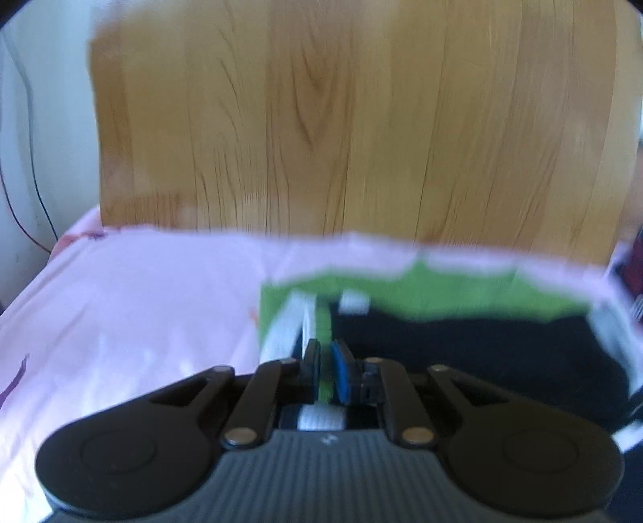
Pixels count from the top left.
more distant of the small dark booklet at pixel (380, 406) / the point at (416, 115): no small dark booklet in this image
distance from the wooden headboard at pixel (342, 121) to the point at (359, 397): 27 centimetres
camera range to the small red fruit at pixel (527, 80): no small red fruit in this image
